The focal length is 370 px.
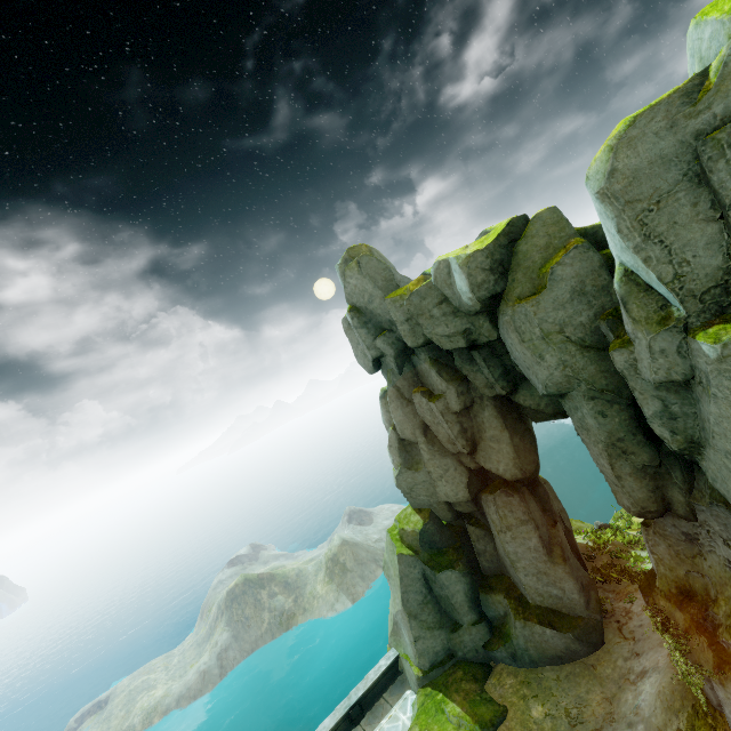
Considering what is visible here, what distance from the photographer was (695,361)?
22.3 ft

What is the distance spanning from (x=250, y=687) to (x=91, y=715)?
2429cm

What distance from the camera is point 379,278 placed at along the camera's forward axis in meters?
17.1

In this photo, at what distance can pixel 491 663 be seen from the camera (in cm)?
1683

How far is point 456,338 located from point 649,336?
664 centimetres

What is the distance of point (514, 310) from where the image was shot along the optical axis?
10.4 metres

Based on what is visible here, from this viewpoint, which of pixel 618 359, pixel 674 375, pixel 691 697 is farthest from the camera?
pixel 691 697

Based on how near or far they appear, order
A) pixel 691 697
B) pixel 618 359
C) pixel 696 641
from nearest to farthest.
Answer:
pixel 618 359
pixel 696 641
pixel 691 697

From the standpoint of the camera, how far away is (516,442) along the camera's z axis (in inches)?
599

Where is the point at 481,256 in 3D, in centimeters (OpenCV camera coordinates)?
(341, -321, 1077)

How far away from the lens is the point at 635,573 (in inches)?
659

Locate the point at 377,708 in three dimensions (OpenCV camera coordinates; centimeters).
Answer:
(57, 1637, 1744)

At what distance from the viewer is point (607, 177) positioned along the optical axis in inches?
270

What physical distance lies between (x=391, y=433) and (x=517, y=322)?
32.9 ft

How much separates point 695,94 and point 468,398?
35.9ft

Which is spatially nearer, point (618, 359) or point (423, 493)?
point (618, 359)

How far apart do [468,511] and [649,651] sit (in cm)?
780

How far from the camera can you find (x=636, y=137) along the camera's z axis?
6.61 m

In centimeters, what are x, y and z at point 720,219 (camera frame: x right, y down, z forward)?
(606, -249, 625)

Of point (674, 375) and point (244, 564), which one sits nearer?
point (674, 375)

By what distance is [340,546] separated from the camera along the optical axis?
50750mm

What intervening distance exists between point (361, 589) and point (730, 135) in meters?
51.9
